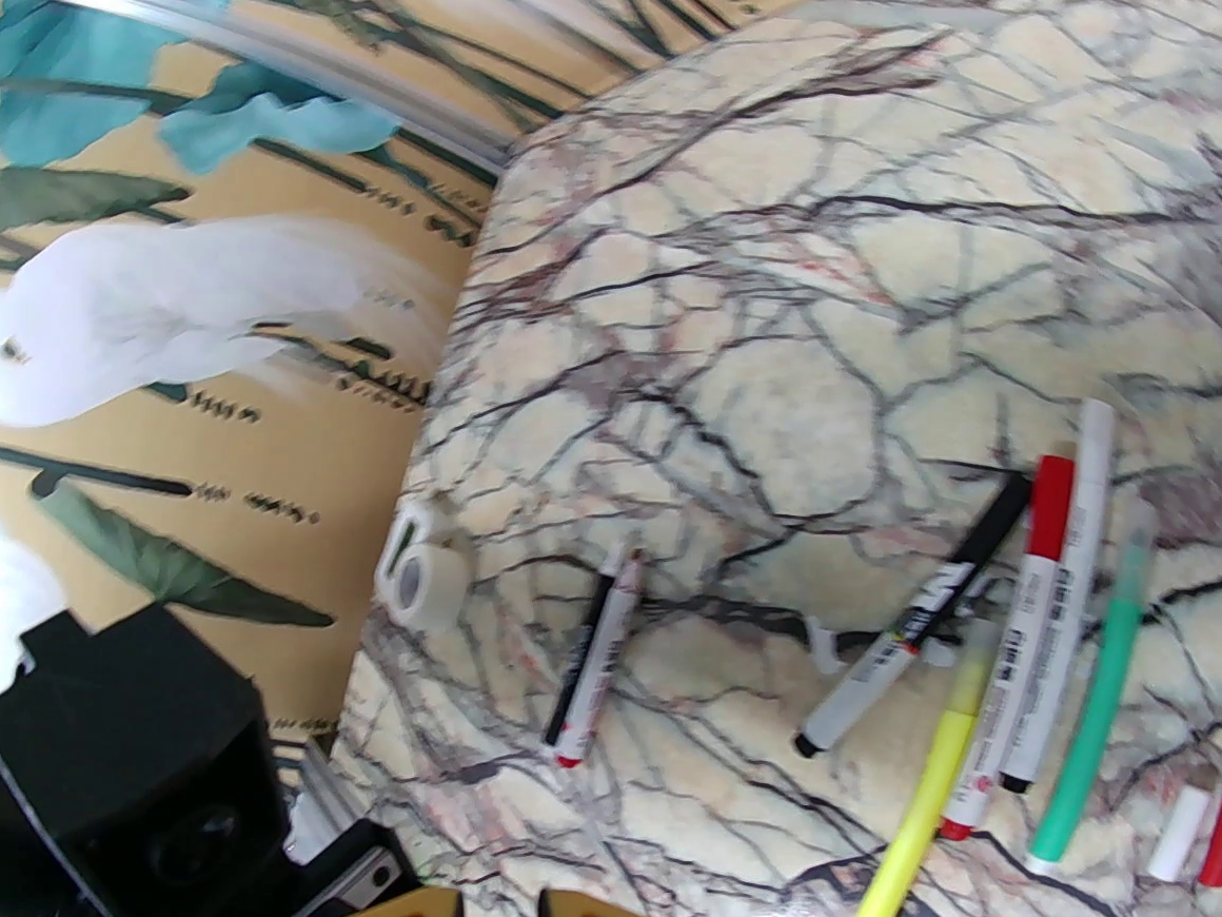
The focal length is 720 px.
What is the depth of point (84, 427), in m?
0.60
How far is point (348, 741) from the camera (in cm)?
65.7
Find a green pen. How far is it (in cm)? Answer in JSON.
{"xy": [1082, 749], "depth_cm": 16.2}
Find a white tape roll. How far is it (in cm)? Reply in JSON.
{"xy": [427, 585], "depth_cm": 53.1}
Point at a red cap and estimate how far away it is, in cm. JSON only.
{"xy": [1053, 476], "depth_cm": 19.6}
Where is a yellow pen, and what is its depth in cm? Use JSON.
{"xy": [885, 896], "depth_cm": 20.7}
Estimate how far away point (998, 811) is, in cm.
19.1
